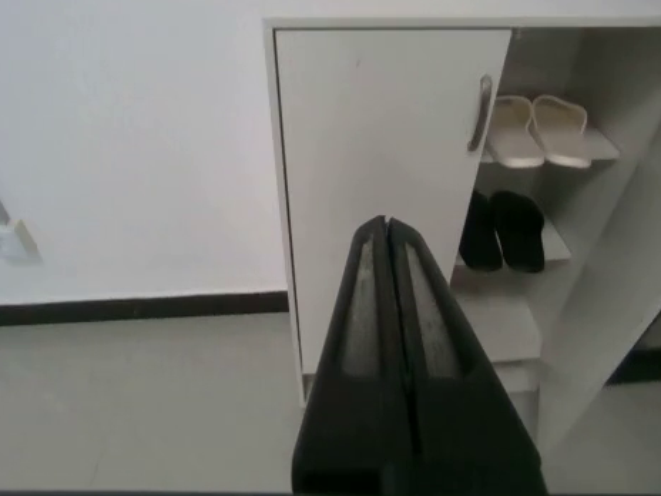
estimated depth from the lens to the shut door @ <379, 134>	0.497 meters
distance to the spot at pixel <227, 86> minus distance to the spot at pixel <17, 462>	-0.126 meters
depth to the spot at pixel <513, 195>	0.827 meters
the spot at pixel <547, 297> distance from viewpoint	0.834 meters
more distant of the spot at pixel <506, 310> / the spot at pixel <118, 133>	the spot at pixel <506, 310>
